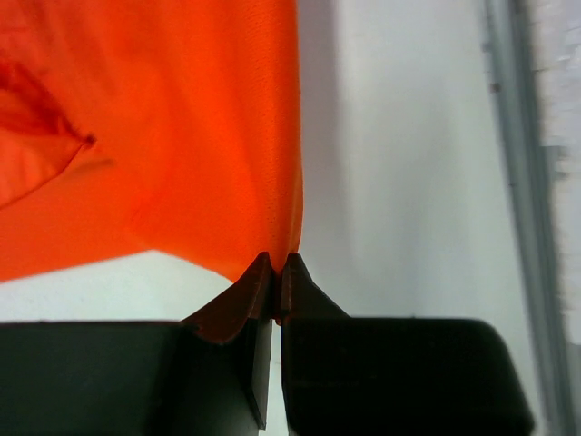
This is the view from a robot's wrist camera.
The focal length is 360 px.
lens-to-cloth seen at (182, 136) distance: 22.1 centimetres.
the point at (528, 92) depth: 21.2 centimetres.
